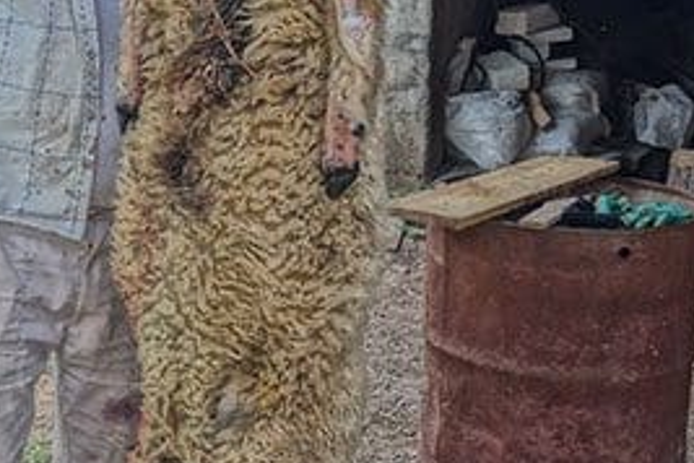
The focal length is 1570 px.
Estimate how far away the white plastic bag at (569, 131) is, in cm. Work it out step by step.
Edges: (532, 139), (609, 132)
Real size ≈ 38.1 cm
Apparent size = √((609 - 532)² + (139 - 132)²) = 77 px
Distance = focal length × real size / apparent size = 1570 × 38.1 / 77 = 776.8 cm
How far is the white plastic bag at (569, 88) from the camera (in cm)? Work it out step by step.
Edges: (542, 91), (604, 91)
Real size ≈ 31.5 cm
Apparent size = 604 - 542 = 62 px
Distance = focal length × real size / apparent size = 1570 × 31.5 / 62 = 797.7 cm
